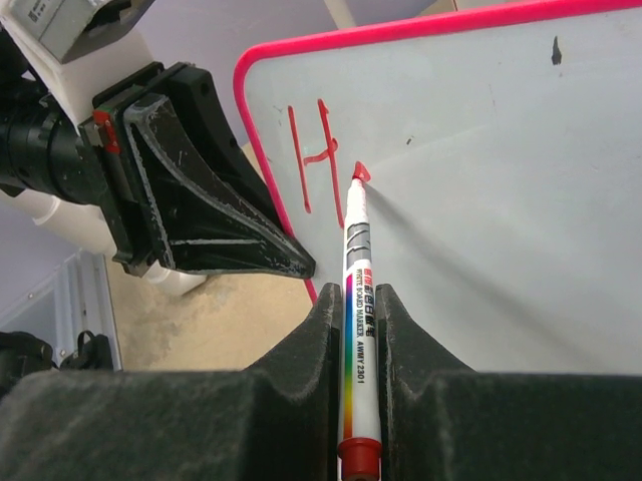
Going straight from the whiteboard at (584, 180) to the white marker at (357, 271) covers 3.4 in.
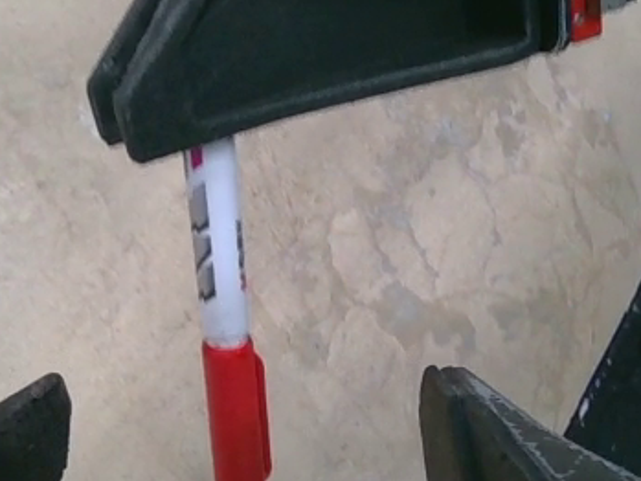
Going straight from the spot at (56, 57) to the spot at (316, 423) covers 7.3 in.
